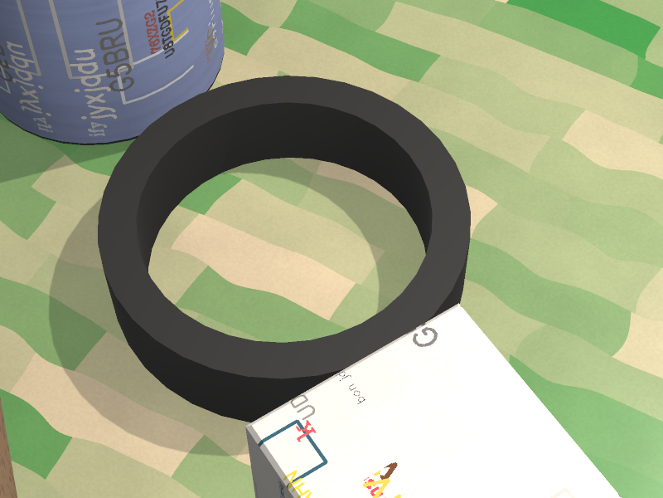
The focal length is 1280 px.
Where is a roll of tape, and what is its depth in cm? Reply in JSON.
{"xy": [257, 135], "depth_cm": 36.1}
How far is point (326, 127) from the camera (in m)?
0.357
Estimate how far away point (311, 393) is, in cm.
21.6
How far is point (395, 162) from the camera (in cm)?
34.9
